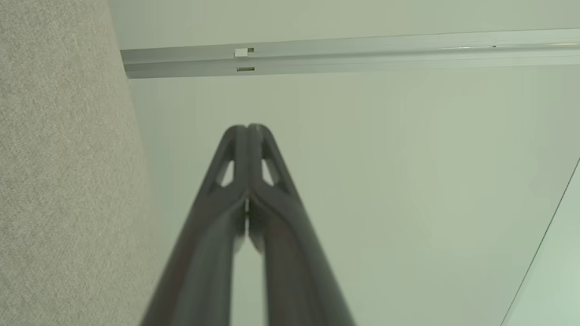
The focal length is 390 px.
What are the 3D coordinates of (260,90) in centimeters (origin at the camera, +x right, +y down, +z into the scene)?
(-5.9, -14.8, 76.7)

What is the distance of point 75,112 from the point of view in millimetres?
266

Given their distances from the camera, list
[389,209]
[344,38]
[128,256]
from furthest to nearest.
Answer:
[389,209], [344,38], [128,256]

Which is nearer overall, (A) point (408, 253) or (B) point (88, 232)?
(B) point (88, 232)

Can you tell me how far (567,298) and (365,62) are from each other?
1195 mm

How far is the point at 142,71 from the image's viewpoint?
706 millimetres

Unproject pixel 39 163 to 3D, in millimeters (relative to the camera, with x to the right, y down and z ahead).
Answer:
(-157, 2, 222)

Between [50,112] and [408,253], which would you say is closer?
[50,112]

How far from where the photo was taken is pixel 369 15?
2.261 feet

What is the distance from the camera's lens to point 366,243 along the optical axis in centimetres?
109.4

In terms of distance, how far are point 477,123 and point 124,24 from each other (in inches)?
30.40

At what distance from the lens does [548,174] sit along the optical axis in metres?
1.034

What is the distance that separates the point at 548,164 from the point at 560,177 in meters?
0.068

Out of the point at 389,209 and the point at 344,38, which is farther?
the point at 389,209

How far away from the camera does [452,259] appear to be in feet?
3.977

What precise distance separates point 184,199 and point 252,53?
1.356 ft

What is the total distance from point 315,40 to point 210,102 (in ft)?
0.800

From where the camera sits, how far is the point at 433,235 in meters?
1.132

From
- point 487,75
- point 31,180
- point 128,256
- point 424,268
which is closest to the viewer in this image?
point 31,180

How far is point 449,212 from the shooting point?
1.075 meters

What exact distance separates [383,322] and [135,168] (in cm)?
117.9

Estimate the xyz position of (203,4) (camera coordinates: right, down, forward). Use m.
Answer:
(-0.151, -0.281, 0.638)

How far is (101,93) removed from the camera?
313mm
